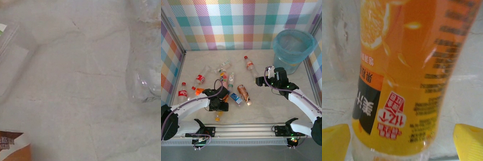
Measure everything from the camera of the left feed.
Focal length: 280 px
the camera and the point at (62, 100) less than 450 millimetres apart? yes
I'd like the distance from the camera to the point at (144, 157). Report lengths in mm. About 265 millimetres from the camera.
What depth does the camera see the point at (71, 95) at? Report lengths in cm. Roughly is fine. The camera is 32 centimetres from the point at (71, 95).
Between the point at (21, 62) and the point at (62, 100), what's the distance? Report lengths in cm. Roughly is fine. Estimated: 8 centimetres.
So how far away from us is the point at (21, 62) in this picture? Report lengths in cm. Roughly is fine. Close to 35 centimetres.
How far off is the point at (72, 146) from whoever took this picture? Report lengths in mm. Around 293 millimetres.
